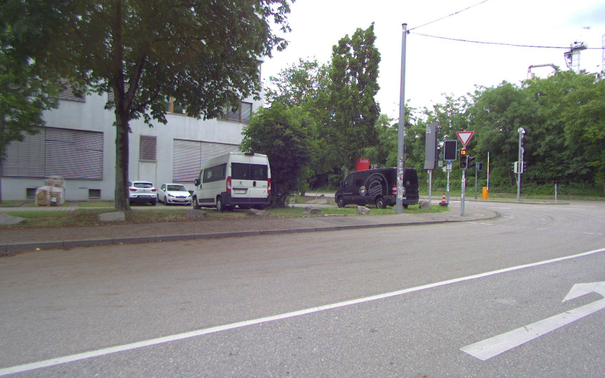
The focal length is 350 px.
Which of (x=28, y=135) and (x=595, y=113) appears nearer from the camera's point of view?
(x=28, y=135)

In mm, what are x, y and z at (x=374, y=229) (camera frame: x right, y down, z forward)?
(2400, 1296, 11593)

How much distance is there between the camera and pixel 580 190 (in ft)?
114

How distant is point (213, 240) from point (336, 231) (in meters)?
4.01

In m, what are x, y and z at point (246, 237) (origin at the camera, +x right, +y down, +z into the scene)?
(-1.54, 1.27, 9.41)

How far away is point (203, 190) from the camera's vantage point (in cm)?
1595

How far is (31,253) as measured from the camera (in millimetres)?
6811

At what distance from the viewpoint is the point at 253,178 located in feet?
47.7

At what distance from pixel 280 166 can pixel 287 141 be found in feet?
8.76

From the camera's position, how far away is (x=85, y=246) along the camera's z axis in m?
7.65

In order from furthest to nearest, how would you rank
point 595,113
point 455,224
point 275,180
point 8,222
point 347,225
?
point 595,113, point 275,180, point 455,224, point 347,225, point 8,222

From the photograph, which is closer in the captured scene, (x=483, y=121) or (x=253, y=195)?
(x=253, y=195)

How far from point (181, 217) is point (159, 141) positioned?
1793 centimetres

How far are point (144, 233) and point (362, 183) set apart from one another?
14.4 m

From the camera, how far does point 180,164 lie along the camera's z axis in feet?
93.3

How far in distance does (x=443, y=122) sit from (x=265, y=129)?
138 ft

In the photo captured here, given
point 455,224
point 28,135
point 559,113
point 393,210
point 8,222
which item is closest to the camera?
point 8,222

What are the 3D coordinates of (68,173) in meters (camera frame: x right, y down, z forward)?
(-16.65, -1.08, 24.17)

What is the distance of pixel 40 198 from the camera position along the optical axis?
63.6 feet

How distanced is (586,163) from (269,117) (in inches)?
1416

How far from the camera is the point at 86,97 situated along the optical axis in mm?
24606

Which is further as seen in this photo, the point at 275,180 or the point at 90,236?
the point at 275,180

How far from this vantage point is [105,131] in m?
25.3
